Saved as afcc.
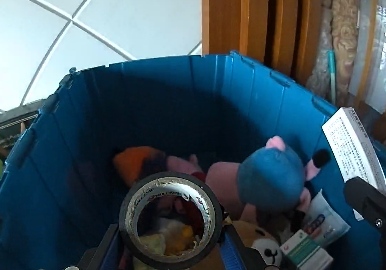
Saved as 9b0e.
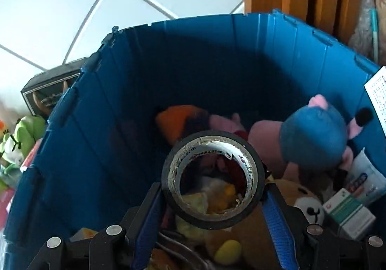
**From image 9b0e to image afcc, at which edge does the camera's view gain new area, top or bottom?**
top

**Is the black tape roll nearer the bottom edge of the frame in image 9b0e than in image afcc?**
no

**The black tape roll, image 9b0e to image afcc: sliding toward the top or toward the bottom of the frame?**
toward the bottom

